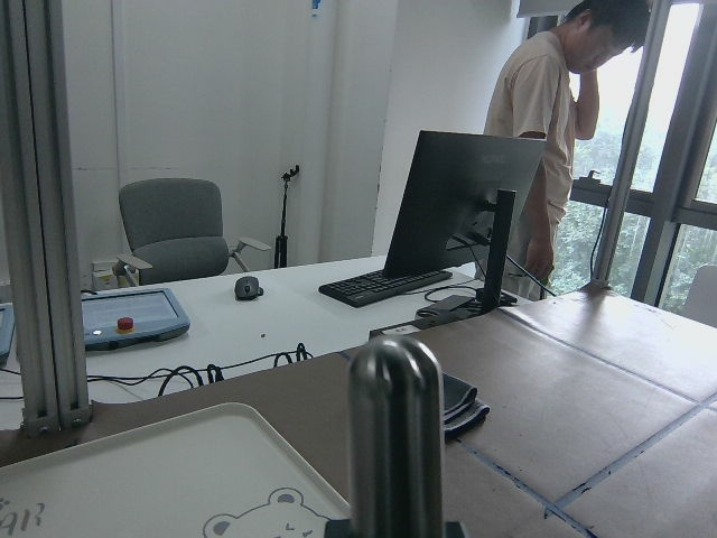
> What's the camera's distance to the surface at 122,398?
Somewhere near 84.0 cm.
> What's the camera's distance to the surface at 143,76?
Somewhere near 238.4 cm.
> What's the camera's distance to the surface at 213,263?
Somewhere near 224.2 cm.
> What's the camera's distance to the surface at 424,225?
Somewhere near 110.6 cm.
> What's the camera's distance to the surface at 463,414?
Somewhere near 68.3 cm.
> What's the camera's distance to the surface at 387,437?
Somewhere near 10.6 cm.
